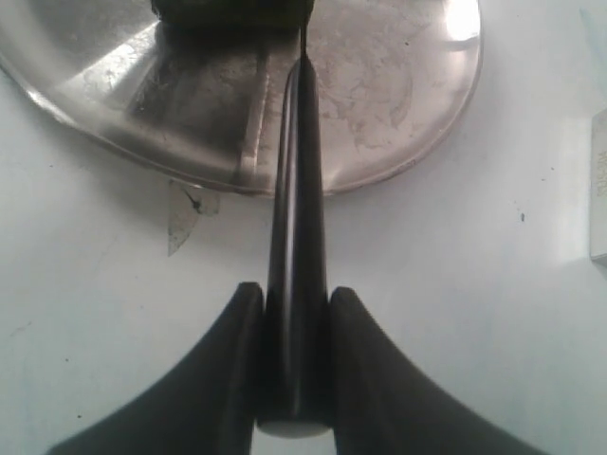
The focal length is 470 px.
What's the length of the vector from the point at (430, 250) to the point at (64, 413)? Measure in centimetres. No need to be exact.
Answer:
16 centimeters
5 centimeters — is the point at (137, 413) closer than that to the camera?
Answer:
No
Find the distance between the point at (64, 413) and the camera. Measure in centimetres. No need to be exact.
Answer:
16 centimeters
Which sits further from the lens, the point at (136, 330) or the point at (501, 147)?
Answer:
The point at (501, 147)
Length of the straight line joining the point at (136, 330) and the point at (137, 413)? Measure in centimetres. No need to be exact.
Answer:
11 centimeters
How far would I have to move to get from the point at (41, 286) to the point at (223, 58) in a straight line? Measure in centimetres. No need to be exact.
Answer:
12 centimeters
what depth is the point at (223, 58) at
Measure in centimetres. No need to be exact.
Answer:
22 centimeters
